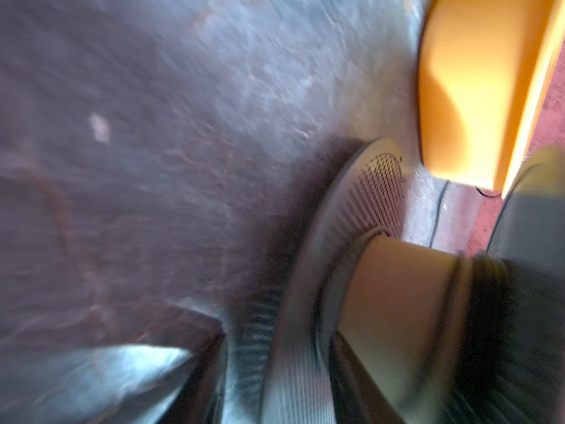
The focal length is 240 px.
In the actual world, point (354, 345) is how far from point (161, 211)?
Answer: 94 millimetres.
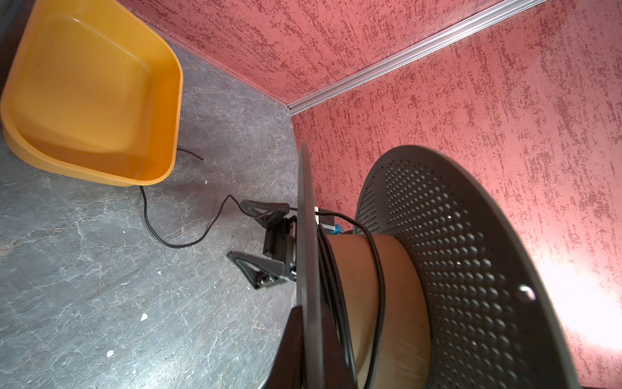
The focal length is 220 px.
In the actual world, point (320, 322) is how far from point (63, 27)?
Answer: 480 millimetres.
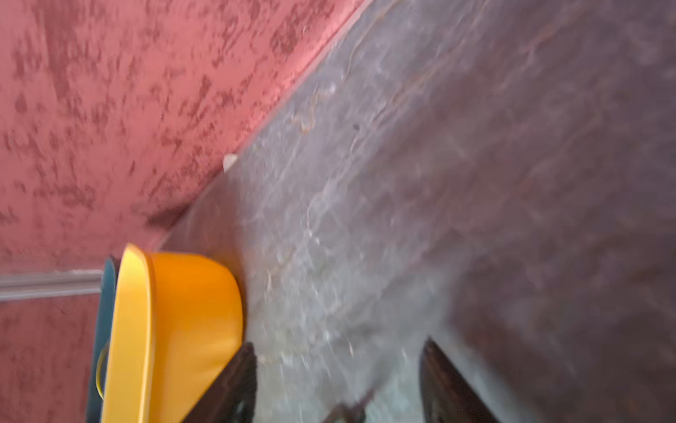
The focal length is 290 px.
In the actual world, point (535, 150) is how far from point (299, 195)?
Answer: 127 millimetres.
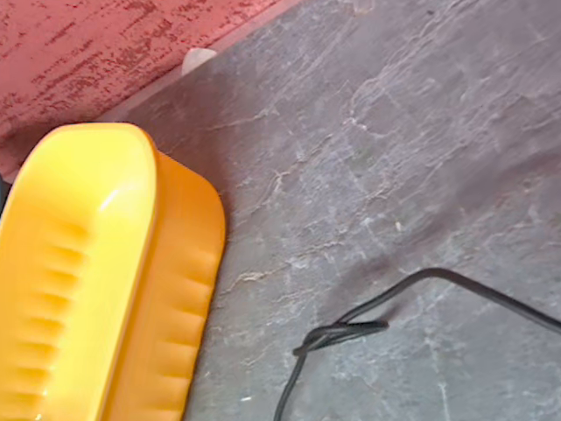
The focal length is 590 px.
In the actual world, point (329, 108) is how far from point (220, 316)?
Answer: 122 millimetres.
